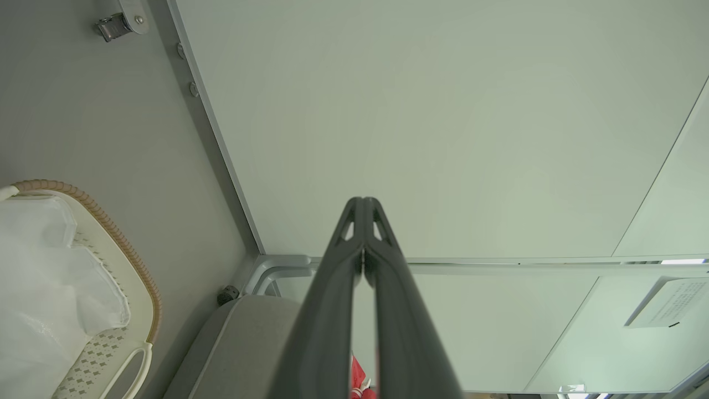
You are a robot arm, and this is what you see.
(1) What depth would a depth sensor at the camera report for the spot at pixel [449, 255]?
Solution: Approximately 88.3 cm.
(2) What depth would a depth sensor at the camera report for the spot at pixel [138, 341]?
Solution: Approximately 39.4 cm.
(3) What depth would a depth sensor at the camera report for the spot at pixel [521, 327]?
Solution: Approximately 104.3 cm.
